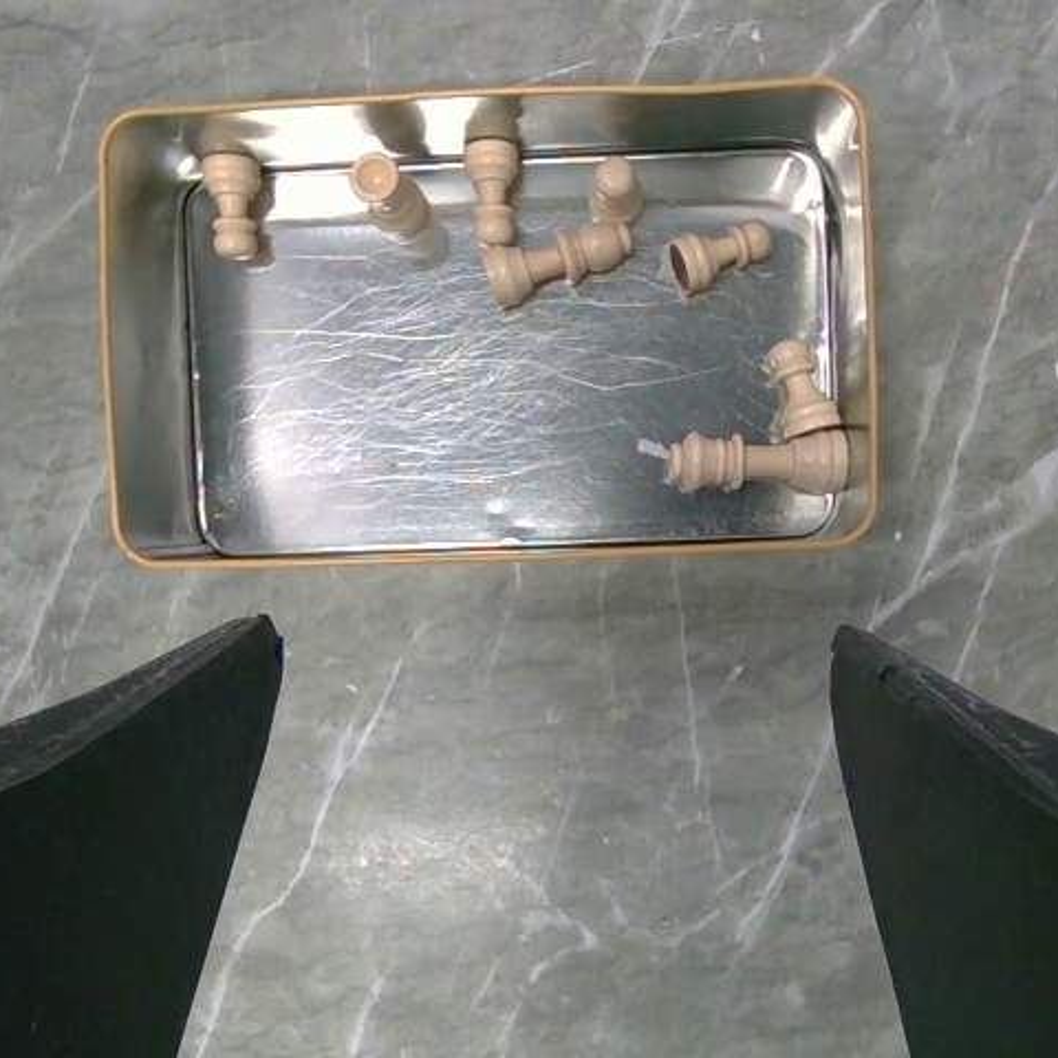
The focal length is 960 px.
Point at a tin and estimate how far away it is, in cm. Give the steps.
Pixel: (150, 331)
Opposite edges: (101, 338), (881, 310)
Size in the image = √((881 - 101)² + (338 - 310)²) = 781 px
True size ≈ 19.5 cm
Depth = focal length · true size / size in the image = 960 · 19.5 / 781 = 24.0 cm
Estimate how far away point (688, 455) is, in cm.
26.4
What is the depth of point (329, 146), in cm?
26.1
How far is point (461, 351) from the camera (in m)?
0.28
